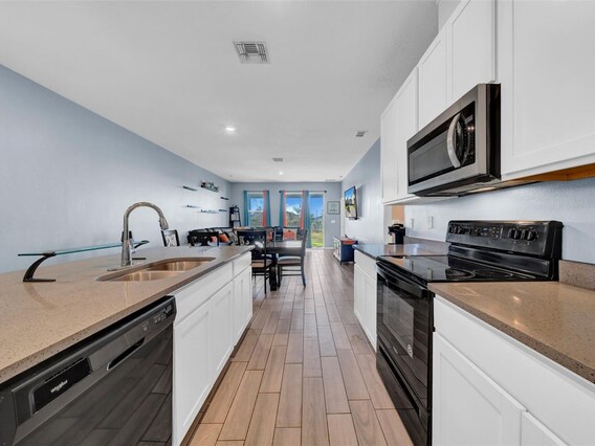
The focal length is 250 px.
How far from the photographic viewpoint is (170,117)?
3.54m

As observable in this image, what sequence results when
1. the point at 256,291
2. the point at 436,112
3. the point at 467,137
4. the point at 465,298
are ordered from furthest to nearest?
1. the point at 256,291
2. the point at 436,112
3. the point at 467,137
4. the point at 465,298

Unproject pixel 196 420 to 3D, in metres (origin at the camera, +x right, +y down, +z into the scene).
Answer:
(-0.60, 1.18, 1.50)

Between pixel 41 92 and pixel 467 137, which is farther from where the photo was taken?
pixel 41 92

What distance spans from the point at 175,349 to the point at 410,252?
67.3 inches

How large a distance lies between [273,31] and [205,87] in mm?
1137

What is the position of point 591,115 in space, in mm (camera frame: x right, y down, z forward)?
(867, -316, 691)

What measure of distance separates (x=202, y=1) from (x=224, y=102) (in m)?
1.39

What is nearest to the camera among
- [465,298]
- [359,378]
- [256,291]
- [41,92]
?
[465,298]

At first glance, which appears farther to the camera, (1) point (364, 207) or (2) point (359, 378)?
(1) point (364, 207)

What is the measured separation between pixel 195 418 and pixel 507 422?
1523mm

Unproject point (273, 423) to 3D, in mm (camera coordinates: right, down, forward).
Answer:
(-136, 1194, 1480)

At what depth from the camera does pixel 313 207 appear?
9.52m

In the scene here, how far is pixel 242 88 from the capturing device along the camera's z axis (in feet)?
8.76

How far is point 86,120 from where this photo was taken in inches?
132

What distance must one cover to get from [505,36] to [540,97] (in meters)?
0.35

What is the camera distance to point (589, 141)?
69cm

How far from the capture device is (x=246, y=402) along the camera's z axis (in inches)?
65.1

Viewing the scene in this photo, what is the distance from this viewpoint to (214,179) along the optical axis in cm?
793

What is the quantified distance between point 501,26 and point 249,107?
2638 millimetres

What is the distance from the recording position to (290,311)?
127 inches

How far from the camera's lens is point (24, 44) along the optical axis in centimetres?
210

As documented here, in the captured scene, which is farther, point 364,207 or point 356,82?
point 364,207
